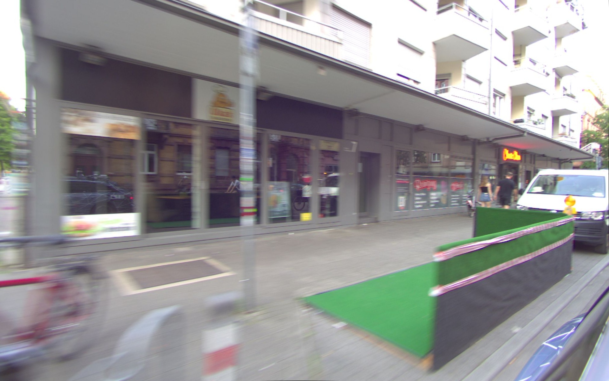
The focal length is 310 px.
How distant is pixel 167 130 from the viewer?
430 inches

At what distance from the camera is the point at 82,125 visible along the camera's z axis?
5275mm

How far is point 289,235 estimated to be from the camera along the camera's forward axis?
777cm

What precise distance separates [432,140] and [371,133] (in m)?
3.81

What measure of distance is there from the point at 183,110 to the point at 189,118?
0.64 feet

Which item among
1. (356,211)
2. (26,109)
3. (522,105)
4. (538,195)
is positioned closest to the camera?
(26,109)

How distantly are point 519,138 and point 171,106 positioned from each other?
16.5 meters

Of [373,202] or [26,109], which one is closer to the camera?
[26,109]

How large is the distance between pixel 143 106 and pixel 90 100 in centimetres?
83

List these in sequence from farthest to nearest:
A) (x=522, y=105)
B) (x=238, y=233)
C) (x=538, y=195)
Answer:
1. (x=522, y=105)
2. (x=538, y=195)
3. (x=238, y=233)

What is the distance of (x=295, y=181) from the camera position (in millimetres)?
11413

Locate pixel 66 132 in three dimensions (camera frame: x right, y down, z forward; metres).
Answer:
(-3.79, -0.84, 5.09)

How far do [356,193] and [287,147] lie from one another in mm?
3017

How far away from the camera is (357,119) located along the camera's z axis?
31.3ft

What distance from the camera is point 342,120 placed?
906 cm

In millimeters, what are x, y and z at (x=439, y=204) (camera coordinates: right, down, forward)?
(5664, 692, 12788)

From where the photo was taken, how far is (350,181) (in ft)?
30.9

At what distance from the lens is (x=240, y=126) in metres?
7.12

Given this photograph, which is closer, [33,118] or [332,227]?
[33,118]

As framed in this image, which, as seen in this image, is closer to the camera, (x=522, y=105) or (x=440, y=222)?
(x=440, y=222)

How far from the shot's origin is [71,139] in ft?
17.7

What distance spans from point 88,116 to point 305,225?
5.24 meters

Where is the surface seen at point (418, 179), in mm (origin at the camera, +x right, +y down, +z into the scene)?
(4422, -251, 11778)
